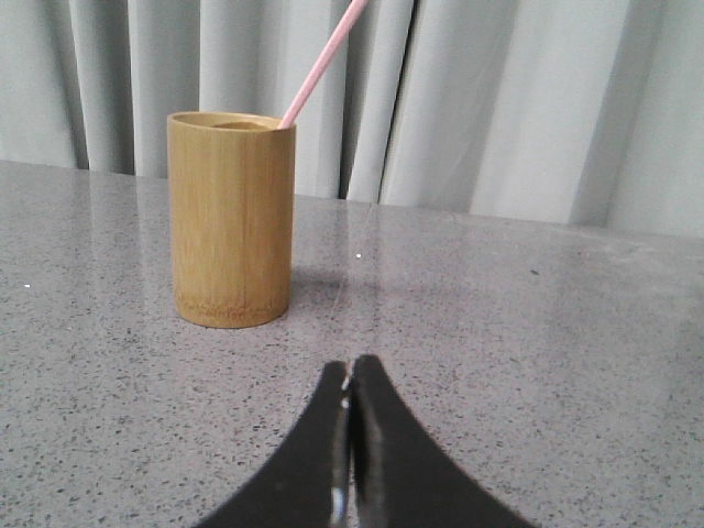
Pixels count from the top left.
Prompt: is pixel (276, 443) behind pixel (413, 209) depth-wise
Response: no

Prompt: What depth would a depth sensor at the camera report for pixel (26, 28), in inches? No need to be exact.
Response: 26

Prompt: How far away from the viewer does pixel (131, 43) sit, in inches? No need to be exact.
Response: 26

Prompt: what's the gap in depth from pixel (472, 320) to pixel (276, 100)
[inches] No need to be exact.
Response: 11

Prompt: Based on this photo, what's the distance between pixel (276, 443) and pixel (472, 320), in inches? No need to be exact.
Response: 7

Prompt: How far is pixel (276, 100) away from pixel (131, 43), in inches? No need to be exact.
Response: 7

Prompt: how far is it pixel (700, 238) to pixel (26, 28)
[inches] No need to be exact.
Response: 33

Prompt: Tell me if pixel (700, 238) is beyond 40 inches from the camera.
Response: no

